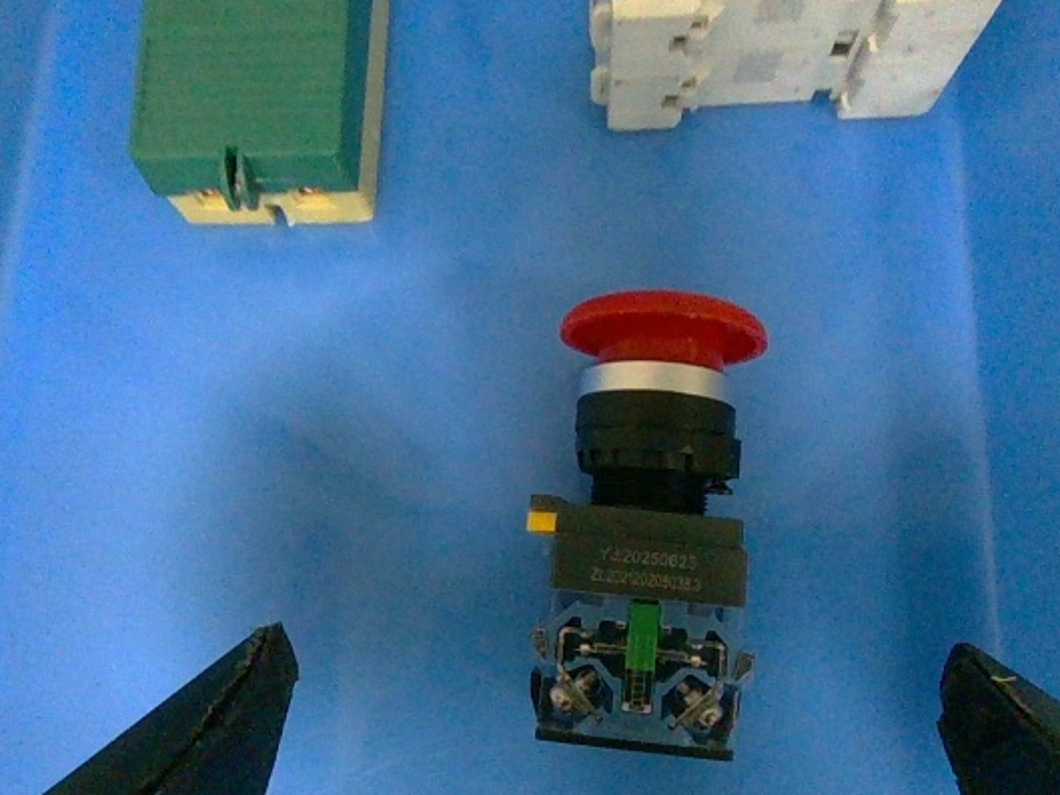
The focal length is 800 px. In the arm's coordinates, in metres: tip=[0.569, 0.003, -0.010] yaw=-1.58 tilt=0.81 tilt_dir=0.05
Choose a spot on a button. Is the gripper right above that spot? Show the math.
Button: pixel (652, 517)
Going straight down, the gripper lands at: (591, 651)
Error right in the picture ≈ 0.010 m
Error up in the picture ≈ 0.021 m
Picture right, in the arm's axes = (cos(yaw), sin(yaw)) = (cos(-1.58), sin(-1.58)) = (-0.009, -1.000)
Picture up, in the arm's axes = (-sin(yaw), cos(yaw)) = (1.000, -0.009)
Move = error right × picture right + error up × picture up = 0.010 × (-0.009, -1.000) + 0.021 × (1.000, -0.009) = (0.021, -0.010) m
Target = tip + move = (0.569, 0.003) + (0.021, -0.010) = (0.590, -0.007) m
Distance to move = √(0.021² + (-0.010)²) = 0.023 m
Lined up (within 0.02 m)? 0.023 ≥ 0.02, so no
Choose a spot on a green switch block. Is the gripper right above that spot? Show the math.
Green switch block: pixel (261, 97)
Going straight down, the gripper lands at: (591, 651)
Error right in the picture ≈ -0.064 m
Error up in the picture ≈ 0.104 m
Picture right, in the arm's axes = (cos(yaw), sin(yaw)) = (cos(-1.58), sin(-1.58)) = (-0.009, -1.000)
Picture up, in the arm's axes = (-sin(yaw), cos(yaw)) = (1.000, -0.009)
Move = error right × picture right + error up × picture up = -0.064 × (-0.009, -1.000) + 0.104 × (1.000, -0.009) = (0.105, 0.063) m
Target = tip + move = (0.569, 0.003) + (0.105, 0.063) = (0.674, 0.066) m
Distance to move = √(0.105² + 0.063²) = 0.122 m
Lined up (within 0.02 m)? 0.122 ≥ 0.02, so no
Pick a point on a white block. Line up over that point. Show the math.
White block: pixel (792, 47)
Going straight down, the gripper lands at: (591, 651)
Error right in the picture ≈ 0.041 m
Error up in the picture ≈ 0.119 m
Picture right, in the arm's axes = (cos(yaw), sin(yaw)) = (cos(-1.58), sin(-1.58)) = (-0.009, -1.000)
Picture up, in the arm's axes = (-sin(yaw), cos(yaw)) = (1.000, -0.009)
Move = error right × picture right + error up × picture up = 0.041 × (-0.009, -1.000) + 0.119 × (1.000, -0.009) = (0.119, -0.042) m
Target = tip + move = (0.569, 0.003) + (0.119, -0.042) = (0.688, -0.039) m
Distance to move = √(0.119² + (-0.042)²) = 0.126 m
Already lined up (within 0.02 m)? 0.126 ≥ 0.02, so no
